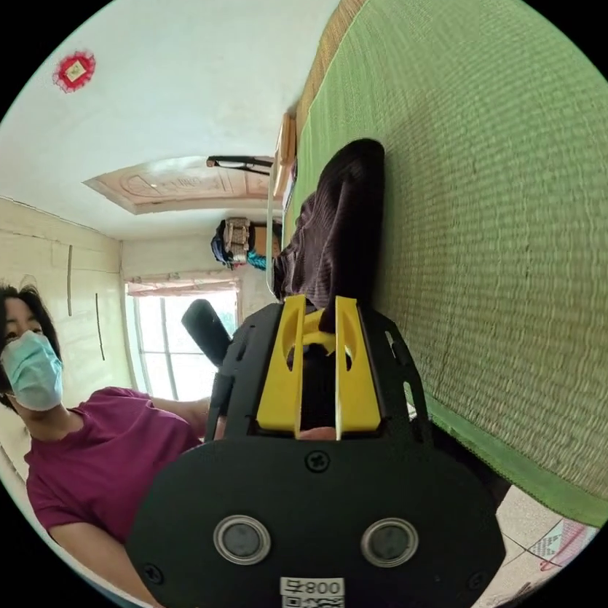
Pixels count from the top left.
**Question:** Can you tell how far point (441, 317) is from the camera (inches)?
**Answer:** about 7.4 inches

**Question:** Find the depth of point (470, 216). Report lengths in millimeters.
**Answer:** about 143 millimeters

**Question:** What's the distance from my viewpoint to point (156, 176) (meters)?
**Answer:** about 1.799 meters

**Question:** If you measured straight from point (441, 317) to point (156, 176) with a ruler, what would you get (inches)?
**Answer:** about 114.9 inches

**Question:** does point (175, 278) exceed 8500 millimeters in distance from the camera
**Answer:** no

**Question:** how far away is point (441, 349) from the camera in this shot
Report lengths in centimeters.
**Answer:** about 18.4 centimeters

